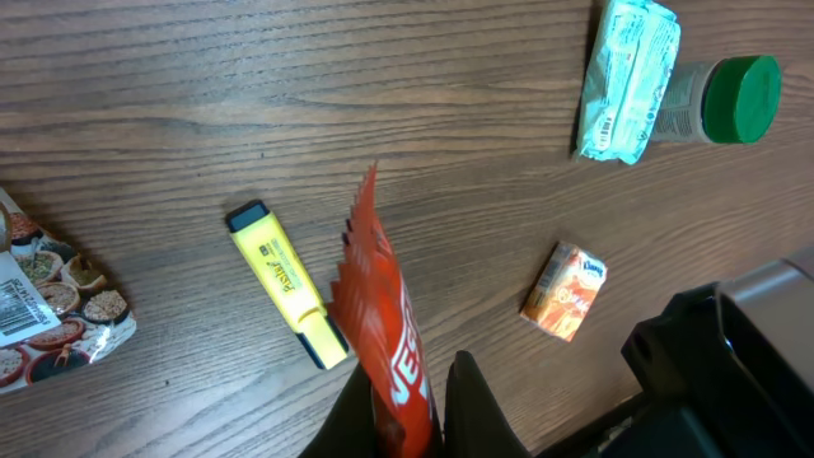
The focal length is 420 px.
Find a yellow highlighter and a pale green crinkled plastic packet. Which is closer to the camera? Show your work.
Yellow highlighter: at (258, 235), depth ≈ 22.7 cm
Pale green crinkled plastic packet: at (640, 31), depth ≈ 31.5 cm
Comparison: 22.7 < 31.5
Closer: yellow highlighter
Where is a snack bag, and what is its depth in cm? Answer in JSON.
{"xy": [372, 309], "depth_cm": 6.2}
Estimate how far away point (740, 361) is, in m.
0.10
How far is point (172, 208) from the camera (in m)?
0.21
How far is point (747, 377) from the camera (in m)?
0.10
